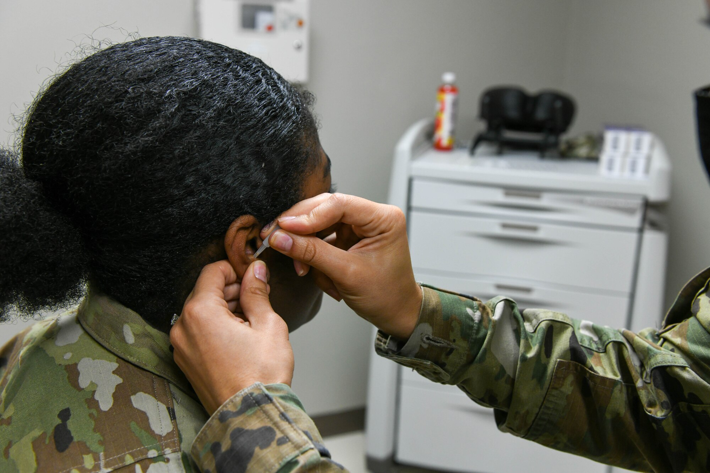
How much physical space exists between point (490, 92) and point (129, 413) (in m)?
1.74

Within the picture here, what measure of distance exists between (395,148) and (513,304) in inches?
44.7

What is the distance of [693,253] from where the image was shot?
80.7 inches

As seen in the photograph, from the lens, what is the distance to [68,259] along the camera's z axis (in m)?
0.74

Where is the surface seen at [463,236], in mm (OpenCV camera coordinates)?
(350, 1, 1848)

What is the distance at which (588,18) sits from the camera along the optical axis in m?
2.46

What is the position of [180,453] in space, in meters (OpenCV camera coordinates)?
(-0.21, 0.27, 0.71)

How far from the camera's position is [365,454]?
7.39 feet

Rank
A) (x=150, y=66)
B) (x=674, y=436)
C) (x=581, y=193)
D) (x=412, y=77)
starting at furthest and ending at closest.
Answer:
1. (x=412, y=77)
2. (x=581, y=193)
3. (x=674, y=436)
4. (x=150, y=66)

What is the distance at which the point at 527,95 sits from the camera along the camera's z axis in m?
2.04

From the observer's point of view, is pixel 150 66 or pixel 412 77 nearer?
pixel 150 66

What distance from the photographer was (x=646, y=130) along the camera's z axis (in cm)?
188

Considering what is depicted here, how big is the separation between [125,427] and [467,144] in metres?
1.88

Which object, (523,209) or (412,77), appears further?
(412,77)

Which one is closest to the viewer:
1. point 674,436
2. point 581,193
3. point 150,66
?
point 150,66

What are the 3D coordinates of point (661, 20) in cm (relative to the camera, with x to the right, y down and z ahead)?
(113, -80, 212)

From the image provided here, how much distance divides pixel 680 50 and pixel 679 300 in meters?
1.39

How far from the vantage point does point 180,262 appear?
805 mm

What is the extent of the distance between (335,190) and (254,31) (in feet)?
3.71

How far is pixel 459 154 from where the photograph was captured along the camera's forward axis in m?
2.07

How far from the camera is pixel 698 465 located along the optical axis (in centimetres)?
92

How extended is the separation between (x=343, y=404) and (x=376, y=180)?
98 centimetres

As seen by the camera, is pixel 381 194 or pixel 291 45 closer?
pixel 291 45
